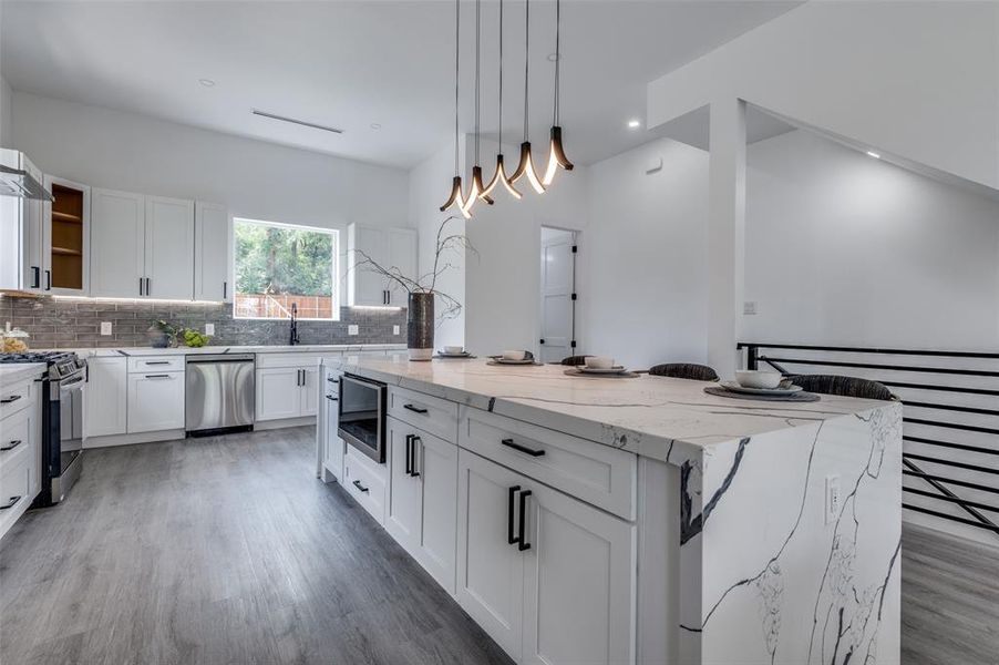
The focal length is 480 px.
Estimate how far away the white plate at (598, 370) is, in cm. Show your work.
Edge pixels: (577, 370), (627, 370)
True size ~ 23.4 cm
Size in the image = 627 - 577 = 50 px
Distance = focal length * true size / size in the image = 480 * 23.4 / 50 = 224.6 cm
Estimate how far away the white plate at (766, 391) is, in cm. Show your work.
Edge pixels: (720, 388), (802, 389)
True size ~ 26.0 cm
Size in the image = sqrt((802 - 720)**2 + (389 - 388)**2) = 82 px
Distance = focal length * true size / size in the image = 480 * 26.0 / 82 = 152.2 cm
